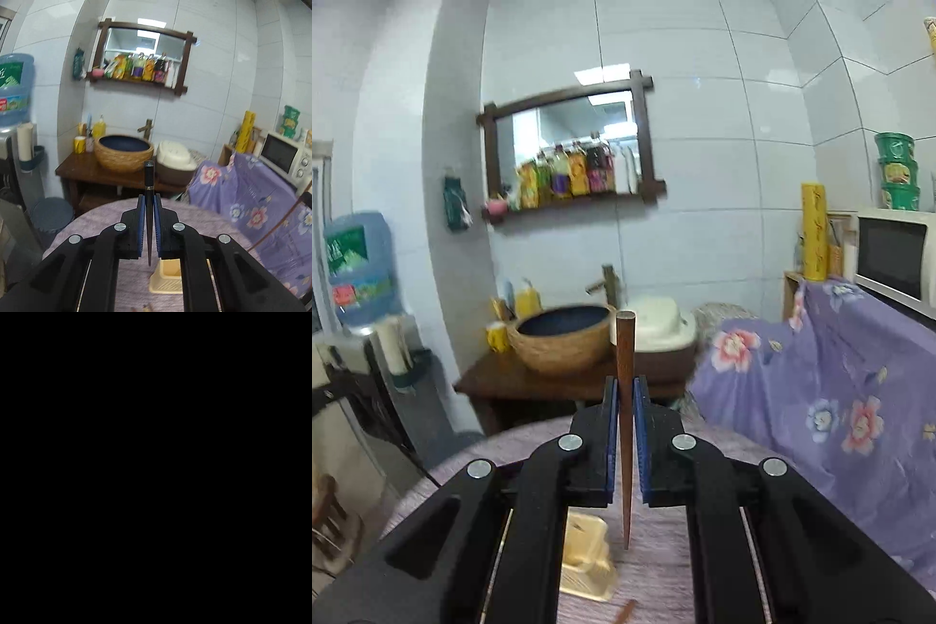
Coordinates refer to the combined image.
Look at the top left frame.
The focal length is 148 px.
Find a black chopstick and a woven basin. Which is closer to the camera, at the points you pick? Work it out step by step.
Black chopstick: at (149, 177), depth ≈ 11.9 cm
Woven basin: at (125, 153), depth ≈ 77.1 cm
Comparison: 11.9 < 77.1
Answer: black chopstick
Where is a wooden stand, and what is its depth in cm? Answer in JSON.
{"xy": [91, 173], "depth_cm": 79.6}
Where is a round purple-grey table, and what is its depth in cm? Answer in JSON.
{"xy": [105, 221], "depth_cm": 50.6}
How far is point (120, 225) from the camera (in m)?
0.07
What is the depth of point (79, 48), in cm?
62.8
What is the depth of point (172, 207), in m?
0.65
